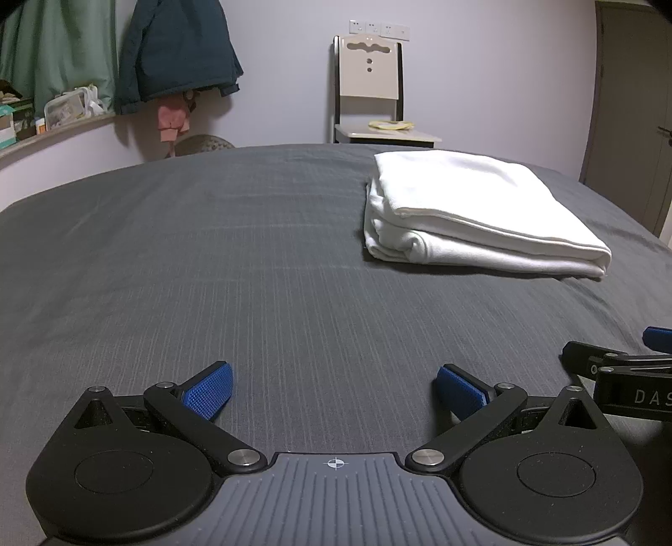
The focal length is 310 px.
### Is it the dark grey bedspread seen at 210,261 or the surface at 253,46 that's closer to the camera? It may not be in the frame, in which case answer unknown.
dark grey bedspread seen at 210,261

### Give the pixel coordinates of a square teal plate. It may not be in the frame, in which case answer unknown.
unknown

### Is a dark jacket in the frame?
Yes.

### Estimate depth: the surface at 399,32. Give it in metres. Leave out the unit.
1.24

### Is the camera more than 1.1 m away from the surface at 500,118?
Yes.

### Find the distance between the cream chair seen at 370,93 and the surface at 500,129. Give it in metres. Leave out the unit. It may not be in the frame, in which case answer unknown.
0.88

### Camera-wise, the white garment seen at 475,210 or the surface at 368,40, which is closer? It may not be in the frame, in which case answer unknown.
white garment seen at 475,210

